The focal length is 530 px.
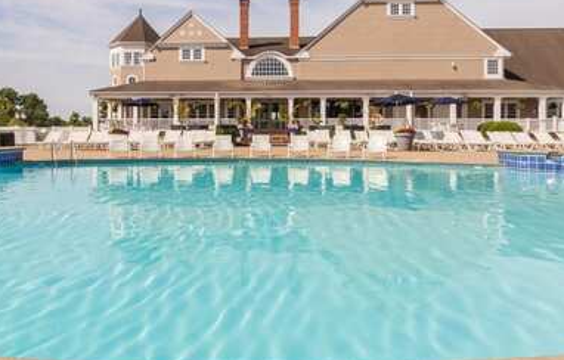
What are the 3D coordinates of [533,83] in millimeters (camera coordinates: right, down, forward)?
(16838, -6489, 33820)

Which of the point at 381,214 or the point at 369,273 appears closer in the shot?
the point at 369,273

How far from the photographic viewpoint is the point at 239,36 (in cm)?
3644

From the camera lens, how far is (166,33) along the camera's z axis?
3534cm

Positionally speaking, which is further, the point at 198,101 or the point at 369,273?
the point at 198,101

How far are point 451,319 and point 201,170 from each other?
553 inches

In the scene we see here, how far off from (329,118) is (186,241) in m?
27.3

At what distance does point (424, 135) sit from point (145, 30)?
27.5 m

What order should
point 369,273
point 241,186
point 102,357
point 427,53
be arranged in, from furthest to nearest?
point 427,53
point 241,186
point 369,273
point 102,357

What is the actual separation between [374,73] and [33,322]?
99.4ft

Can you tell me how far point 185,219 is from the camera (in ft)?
33.3

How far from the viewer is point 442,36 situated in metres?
32.5

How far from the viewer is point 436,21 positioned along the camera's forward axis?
32.5 meters

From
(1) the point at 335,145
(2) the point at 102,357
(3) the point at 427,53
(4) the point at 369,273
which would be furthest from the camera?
(3) the point at 427,53

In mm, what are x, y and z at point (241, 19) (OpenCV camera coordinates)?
(-2591, -10616, 35835)

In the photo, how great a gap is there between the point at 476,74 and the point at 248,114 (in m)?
14.4

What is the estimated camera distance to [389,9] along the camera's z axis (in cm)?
3303

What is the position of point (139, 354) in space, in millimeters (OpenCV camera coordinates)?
(-1154, 1443, 4656)

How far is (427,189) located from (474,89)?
57.8 feet

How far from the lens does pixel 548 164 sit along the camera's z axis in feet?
54.5

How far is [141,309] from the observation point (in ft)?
18.7

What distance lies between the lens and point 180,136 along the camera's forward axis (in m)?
24.4

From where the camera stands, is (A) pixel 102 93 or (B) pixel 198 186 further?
(A) pixel 102 93
